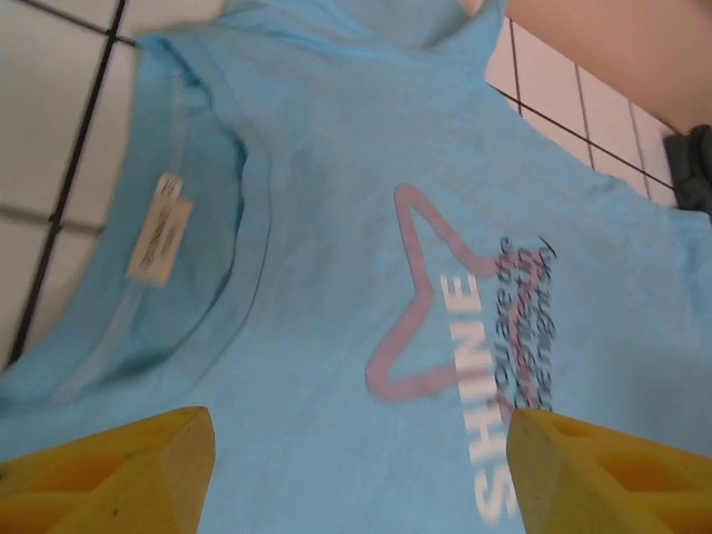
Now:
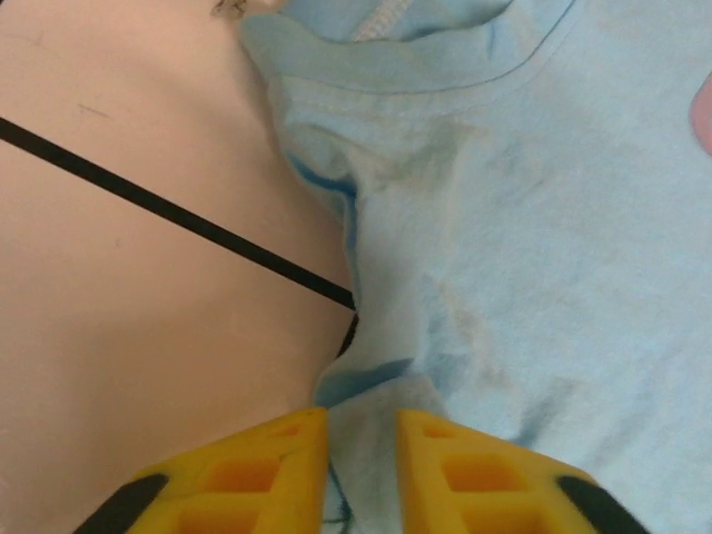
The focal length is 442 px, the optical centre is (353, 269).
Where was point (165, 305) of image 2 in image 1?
out of view
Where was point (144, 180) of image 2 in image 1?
out of view
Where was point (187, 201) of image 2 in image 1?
out of view
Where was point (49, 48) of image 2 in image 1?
out of view
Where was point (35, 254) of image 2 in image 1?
out of view
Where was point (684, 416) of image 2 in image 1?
out of view
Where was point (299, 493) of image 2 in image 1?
on the gripper
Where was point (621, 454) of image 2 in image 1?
out of view
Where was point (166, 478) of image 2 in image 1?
on the gripper
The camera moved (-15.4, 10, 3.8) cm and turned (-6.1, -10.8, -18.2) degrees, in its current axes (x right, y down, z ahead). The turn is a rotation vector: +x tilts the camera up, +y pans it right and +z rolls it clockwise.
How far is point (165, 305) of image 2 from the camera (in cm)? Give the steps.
In image 1: out of view, so can't triangulate
Estimated depth ≈ 9.5 cm
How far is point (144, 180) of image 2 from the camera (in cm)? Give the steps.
In image 1: out of view, so can't triangulate
Estimated depth ≈ 9.4 cm
